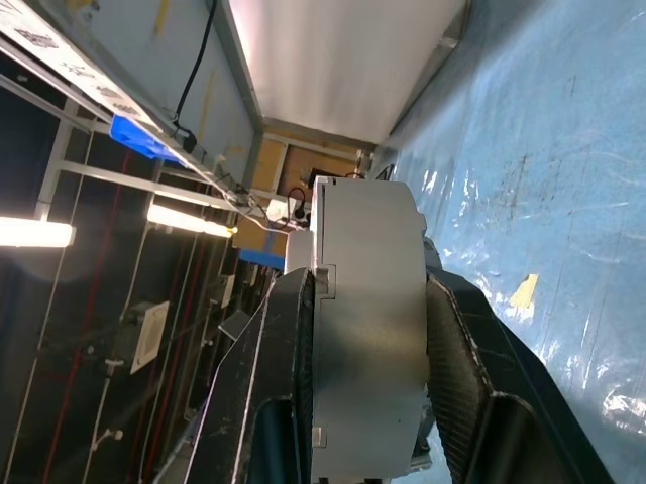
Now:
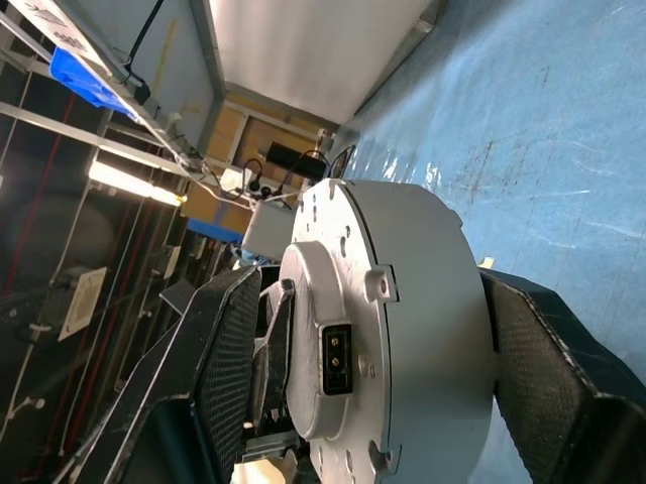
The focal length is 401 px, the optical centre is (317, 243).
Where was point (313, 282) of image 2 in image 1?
moved
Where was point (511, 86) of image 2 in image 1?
[539, 98]
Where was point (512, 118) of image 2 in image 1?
[543, 131]
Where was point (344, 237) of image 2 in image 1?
moved
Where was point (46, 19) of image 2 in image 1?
[106, 94]
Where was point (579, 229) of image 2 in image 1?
[621, 242]
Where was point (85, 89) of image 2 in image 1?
[140, 145]
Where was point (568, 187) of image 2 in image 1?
[606, 199]
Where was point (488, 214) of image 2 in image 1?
[528, 229]
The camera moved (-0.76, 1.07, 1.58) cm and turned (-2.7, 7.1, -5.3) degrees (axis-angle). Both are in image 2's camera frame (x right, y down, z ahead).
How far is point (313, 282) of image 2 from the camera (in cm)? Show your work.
Match in image 1: it moved, so can't triangulate
Depth by eye ≈ 9.9 cm
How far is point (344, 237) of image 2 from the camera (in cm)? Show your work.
Match in image 1: it moved, so can't triangulate
Depth by eye ≈ 9.6 cm
